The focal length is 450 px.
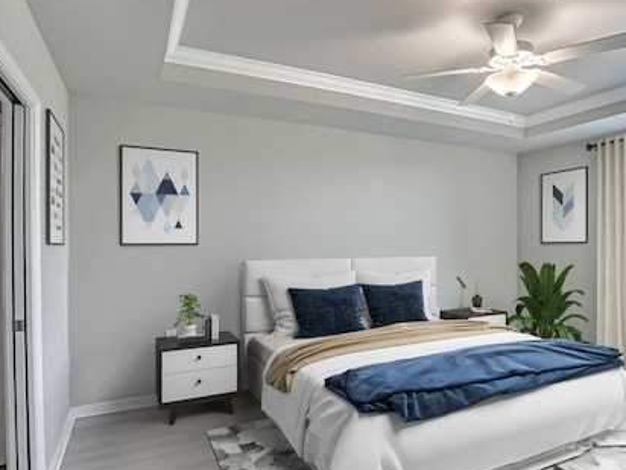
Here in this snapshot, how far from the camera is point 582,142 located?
15.8 feet

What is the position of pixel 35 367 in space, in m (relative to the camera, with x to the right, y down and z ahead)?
(-1.40, 0.68, 2.46)

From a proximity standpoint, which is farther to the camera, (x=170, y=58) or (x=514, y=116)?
(x=514, y=116)

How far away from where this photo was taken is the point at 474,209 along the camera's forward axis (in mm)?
5378

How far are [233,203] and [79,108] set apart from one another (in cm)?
133

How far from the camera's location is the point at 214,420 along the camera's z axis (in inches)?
136

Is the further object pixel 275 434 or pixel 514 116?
pixel 514 116

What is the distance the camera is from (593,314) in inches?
183

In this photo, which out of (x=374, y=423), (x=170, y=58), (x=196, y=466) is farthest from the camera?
(x=170, y=58)

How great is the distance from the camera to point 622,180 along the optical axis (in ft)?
14.2

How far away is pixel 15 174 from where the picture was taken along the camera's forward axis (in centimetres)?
249

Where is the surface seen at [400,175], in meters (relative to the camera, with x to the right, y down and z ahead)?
(0.98, -0.65, 4.95)

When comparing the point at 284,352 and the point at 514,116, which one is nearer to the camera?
the point at 284,352

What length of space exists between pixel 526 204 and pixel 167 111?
426cm

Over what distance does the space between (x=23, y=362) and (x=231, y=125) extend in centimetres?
256

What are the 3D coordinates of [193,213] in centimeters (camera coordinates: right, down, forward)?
(-101, -17, 409)

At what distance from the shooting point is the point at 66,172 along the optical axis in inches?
141

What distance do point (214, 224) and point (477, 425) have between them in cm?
283

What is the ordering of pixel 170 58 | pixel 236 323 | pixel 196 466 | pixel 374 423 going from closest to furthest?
pixel 374 423 → pixel 196 466 → pixel 170 58 → pixel 236 323

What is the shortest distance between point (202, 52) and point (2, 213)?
1760 mm

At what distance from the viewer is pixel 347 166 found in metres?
4.70

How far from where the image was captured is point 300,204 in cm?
447

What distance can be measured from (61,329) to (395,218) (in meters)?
3.20
